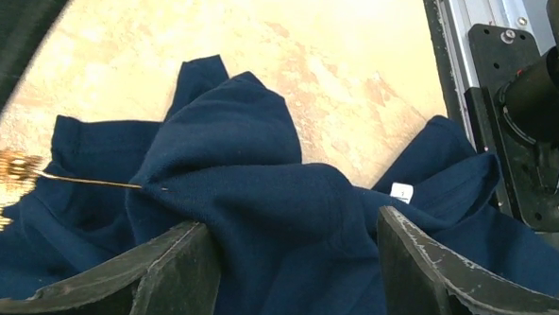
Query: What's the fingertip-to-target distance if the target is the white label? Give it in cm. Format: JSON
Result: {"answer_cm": 14.8}
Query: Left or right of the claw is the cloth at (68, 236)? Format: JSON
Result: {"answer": "left"}
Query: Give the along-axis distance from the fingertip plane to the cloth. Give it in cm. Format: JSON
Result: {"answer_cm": 2.2}
